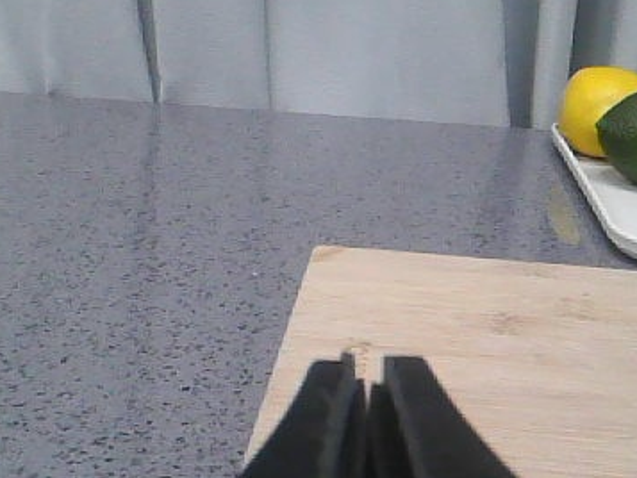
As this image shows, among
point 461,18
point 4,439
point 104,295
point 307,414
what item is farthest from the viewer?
point 461,18

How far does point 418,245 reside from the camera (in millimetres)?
443

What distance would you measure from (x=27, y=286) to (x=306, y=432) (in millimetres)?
310

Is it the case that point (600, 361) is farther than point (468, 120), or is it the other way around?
point (468, 120)

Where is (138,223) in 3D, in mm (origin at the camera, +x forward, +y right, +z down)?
(460, -93, -8)

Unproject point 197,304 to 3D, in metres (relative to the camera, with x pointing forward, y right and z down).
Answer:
(0.372, -0.051, 0.027)

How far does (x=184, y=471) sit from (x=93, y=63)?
0.494 meters

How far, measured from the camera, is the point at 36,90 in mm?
709

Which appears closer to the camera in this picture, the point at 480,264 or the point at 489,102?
the point at 480,264

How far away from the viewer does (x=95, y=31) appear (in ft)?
2.243

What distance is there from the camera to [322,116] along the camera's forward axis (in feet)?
2.284

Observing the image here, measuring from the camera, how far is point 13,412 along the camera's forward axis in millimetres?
294

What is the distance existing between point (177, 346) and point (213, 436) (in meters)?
0.062

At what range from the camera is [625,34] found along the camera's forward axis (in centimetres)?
67.8

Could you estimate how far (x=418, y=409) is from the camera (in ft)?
0.343

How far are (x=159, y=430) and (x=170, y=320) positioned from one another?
0.078 metres

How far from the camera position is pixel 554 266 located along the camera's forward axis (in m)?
0.382

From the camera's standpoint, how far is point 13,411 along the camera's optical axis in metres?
0.295

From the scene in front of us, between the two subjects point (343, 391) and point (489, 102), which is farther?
point (489, 102)

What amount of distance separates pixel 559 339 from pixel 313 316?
9.2 centimetres

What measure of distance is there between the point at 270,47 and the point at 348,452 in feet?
2.004

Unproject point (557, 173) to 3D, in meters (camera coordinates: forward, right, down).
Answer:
(0.568, 0.157, -0.043)

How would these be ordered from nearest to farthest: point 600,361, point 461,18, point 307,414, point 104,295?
point 307,414
point 600,361
point 104,295
point 461,18
